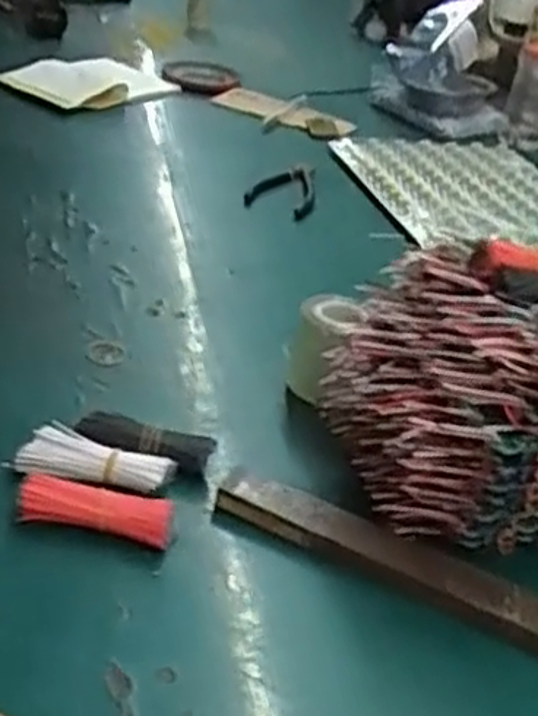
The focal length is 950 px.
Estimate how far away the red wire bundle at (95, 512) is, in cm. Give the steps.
Endpoints: (18, 495), (171, 526)
Real span ≈ 9.0 cm
Span in pixels = sqrt((171 - 18)^2 + (526 - 495)^2) = 156 px
Distance from the camera = focal length * real span / span in pixels = 950 * 9.0 / 156 = 54.8 cm
